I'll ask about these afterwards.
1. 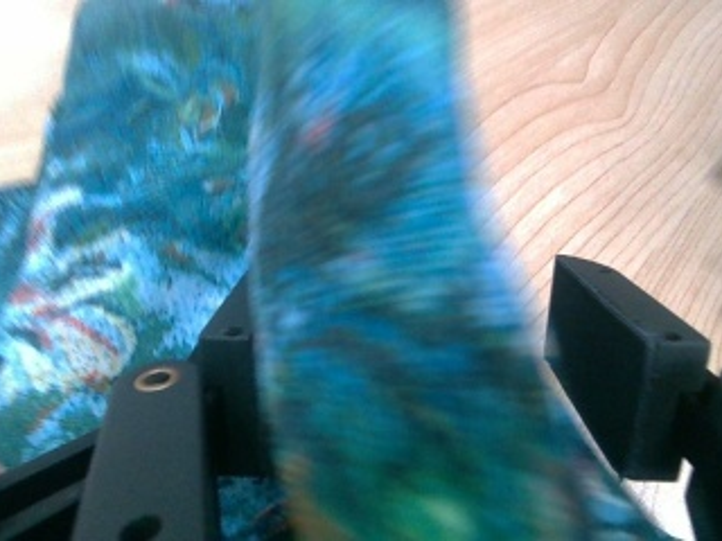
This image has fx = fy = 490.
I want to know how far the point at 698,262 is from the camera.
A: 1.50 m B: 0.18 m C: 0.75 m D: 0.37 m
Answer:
B
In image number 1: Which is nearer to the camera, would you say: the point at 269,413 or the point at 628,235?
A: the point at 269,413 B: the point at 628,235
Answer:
A
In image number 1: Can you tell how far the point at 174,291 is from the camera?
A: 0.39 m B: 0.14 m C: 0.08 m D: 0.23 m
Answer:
B
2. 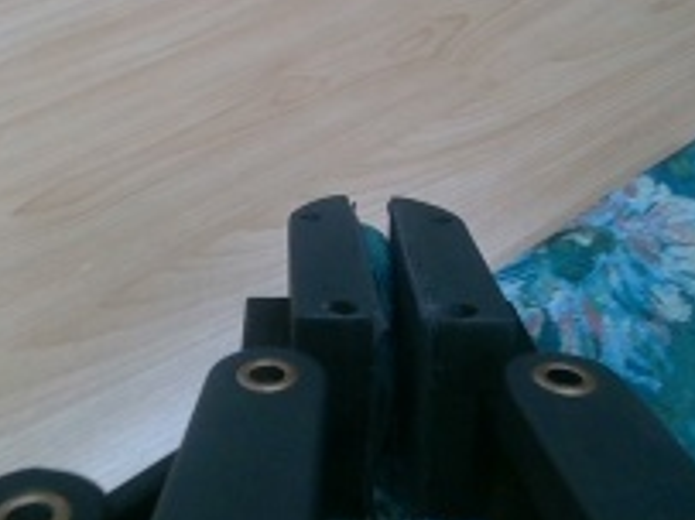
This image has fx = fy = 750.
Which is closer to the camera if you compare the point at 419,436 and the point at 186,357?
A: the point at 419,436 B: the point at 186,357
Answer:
A
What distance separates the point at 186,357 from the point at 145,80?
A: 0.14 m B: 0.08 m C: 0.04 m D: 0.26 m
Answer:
A
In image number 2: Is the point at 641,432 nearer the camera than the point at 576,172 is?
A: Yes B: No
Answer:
A
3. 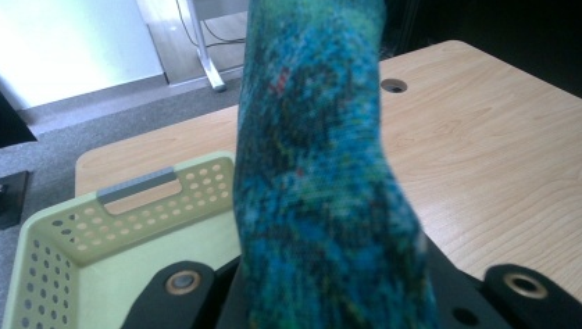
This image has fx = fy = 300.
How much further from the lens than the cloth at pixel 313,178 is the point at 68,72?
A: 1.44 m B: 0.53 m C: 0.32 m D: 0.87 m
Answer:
A
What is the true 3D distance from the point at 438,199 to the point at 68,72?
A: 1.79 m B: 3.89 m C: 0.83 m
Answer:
A
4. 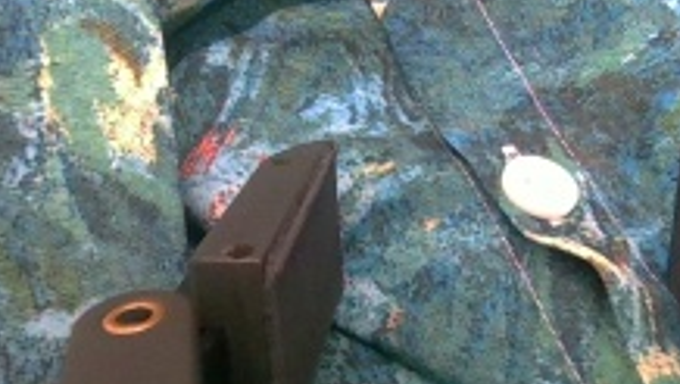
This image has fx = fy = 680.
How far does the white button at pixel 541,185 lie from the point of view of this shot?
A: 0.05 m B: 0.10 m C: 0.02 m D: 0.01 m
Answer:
B
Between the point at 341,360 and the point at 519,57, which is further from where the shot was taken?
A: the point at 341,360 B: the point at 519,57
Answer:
B
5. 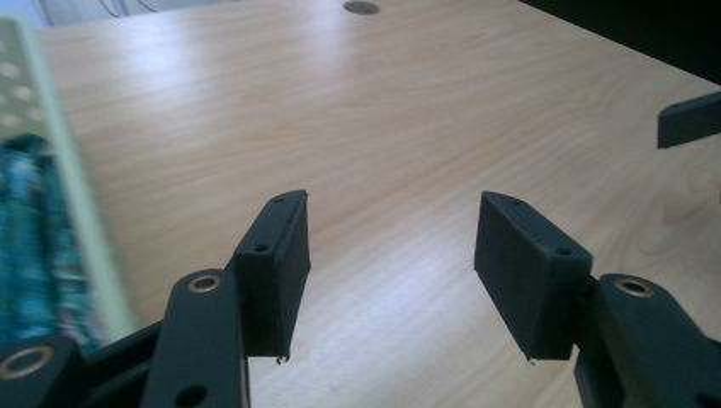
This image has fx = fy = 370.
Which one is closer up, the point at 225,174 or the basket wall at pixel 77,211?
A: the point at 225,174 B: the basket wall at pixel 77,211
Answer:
B
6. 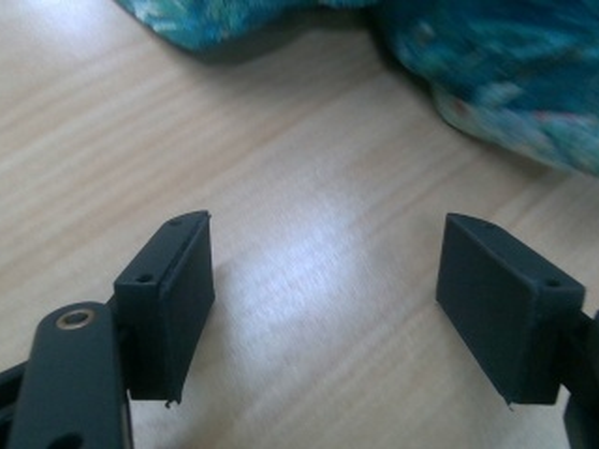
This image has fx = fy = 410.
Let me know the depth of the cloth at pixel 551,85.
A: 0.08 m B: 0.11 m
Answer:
B
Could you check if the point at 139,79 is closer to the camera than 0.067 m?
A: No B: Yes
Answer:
A
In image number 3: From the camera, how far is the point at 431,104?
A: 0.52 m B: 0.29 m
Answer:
A
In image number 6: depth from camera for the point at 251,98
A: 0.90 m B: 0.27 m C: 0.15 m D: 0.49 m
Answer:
C
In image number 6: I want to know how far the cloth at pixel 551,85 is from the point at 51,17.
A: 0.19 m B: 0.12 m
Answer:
A
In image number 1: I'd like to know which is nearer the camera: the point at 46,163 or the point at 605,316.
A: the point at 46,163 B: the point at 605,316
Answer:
B
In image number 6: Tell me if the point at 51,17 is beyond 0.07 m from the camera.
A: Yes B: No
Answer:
A
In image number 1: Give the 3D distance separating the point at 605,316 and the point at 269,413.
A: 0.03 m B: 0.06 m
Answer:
B
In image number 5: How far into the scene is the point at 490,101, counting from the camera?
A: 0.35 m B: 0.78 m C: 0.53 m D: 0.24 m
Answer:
A
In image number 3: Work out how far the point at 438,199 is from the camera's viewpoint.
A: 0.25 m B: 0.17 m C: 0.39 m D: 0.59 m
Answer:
C
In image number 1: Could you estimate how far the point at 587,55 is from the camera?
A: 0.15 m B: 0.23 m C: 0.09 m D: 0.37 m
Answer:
B
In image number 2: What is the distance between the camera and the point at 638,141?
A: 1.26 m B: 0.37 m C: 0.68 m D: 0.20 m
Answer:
B
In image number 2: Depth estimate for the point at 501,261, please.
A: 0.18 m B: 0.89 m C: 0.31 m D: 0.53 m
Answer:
C
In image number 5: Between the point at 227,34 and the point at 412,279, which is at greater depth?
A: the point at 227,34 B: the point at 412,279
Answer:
A
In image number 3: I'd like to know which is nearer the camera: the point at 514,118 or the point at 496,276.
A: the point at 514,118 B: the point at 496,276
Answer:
B
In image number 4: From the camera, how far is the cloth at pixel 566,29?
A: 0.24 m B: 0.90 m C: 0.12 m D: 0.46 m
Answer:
C
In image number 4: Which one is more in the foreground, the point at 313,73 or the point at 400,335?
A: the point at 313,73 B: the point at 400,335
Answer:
B
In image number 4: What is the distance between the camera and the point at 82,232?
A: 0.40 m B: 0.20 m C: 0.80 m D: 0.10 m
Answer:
D
